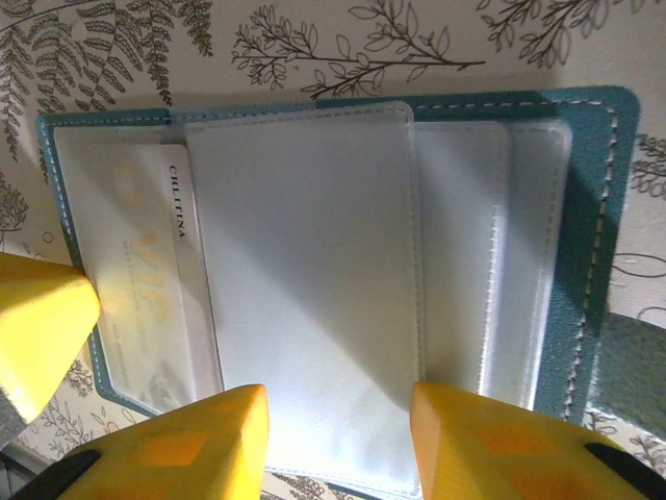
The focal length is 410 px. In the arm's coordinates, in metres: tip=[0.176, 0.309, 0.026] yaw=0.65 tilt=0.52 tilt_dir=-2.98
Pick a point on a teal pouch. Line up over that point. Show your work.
Teal pouch: pixel (593, 208)
Going straight down, the gripper lands at: (352, 390)
Offset right in the picture ≈ 0.047 m
Offset up in the picture ≈ 0.045 m
Picture right, in the arm's axes = (cos(yaw), sin(yaw)) = (cos(0.65), sin(0.65)) = (0.796, 0.605)
Picture up, in the arm's axes = (-sin(yaw), cos(yaw)) = (-0.605, 0.796)
Move = offset right × picture right + offset up × picture up = 0.047 × (0.796, 0.605) + 0.045 × (-0.605, 0.796) = (0.010, 0.064) m
New position = tip + move = (0.176, 0.309) + (0.010, 0.064) = (0.186, 0.373) m
Distance to move = √(0.010² + 0.064²) = 0.065 m
Lined up already (within 0.02 m)? 0.065 ≥ 0.02, so no
